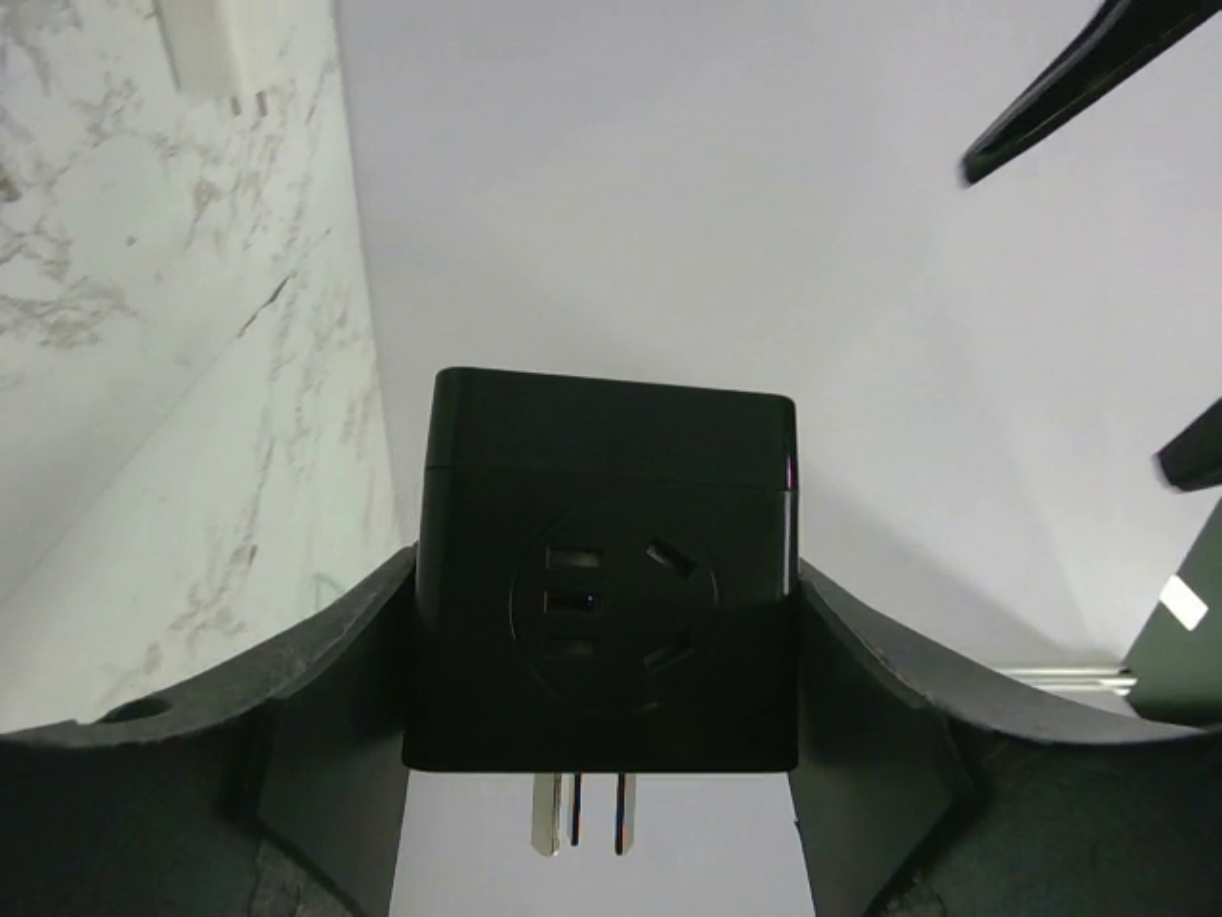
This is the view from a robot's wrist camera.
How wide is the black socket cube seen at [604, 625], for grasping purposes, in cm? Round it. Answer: approx. 6 centimetres
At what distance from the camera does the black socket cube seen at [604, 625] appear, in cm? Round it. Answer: approx. 11 centimetres
